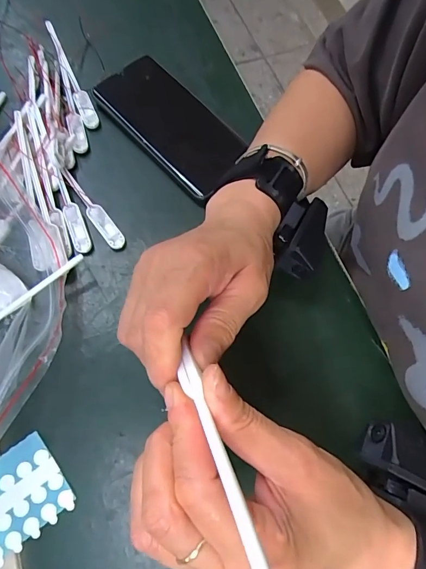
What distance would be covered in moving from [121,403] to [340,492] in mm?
172

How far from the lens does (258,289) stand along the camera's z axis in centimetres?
21.9

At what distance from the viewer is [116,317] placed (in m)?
0.316

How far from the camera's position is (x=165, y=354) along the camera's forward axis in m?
0.179

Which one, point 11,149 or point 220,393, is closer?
point 220,393

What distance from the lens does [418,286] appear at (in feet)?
0.819

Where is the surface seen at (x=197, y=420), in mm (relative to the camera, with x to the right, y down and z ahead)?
(-6, 57, 164)

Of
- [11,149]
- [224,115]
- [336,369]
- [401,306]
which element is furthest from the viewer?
[224,115]

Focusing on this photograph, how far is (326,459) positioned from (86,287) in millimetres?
226

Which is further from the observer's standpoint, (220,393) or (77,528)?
(77,528)

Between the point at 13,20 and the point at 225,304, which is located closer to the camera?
the point at 225,304

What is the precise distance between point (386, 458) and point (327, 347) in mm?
105

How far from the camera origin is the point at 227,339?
203 mm

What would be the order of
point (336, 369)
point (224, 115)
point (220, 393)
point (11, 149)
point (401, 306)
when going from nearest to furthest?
1. point (220, 393)
2. point (401, 306)
3. point (336, 369)
4. point (11, 149)
5. point (224, 115)

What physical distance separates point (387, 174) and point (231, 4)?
1.481m

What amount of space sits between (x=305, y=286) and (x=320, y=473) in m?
0.173

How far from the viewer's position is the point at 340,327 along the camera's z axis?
12.71 inches

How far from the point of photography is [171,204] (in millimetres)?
352

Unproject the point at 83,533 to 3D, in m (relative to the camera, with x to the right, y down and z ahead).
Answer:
(-0.087, 0.167, 0.264)

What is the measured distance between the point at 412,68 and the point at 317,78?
0.090 m

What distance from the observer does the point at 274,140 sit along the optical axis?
1.096 ft

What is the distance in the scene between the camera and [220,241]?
0.214 metres

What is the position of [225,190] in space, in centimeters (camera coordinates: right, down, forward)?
(0.9, -6.8, 28.4)
